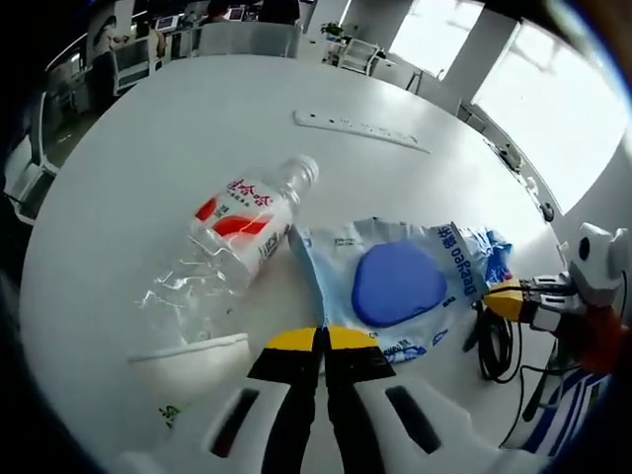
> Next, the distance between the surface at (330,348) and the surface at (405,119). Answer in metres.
~0.557 metres
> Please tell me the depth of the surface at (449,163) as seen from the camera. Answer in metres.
~0.395 metres
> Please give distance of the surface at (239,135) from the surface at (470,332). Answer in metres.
~0.370 metres
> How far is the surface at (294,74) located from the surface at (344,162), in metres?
~0.413 metres
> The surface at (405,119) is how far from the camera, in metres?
~0.457 metres
